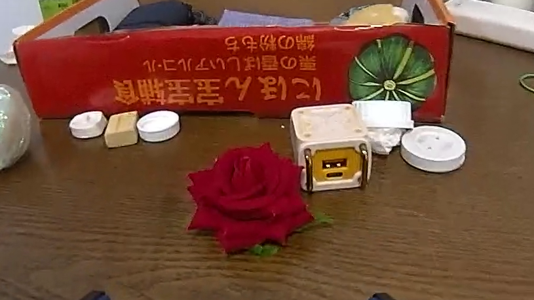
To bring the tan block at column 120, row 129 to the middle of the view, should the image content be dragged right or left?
Right.
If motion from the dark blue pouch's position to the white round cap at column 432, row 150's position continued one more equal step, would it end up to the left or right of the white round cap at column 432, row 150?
Right.
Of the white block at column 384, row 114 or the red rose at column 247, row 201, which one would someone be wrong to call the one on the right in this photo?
The red rose.
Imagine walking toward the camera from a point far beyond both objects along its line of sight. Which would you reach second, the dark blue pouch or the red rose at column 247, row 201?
The red rose.
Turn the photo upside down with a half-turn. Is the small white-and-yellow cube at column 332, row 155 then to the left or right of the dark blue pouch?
Left.
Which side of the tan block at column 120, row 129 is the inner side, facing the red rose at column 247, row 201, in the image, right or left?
Right.
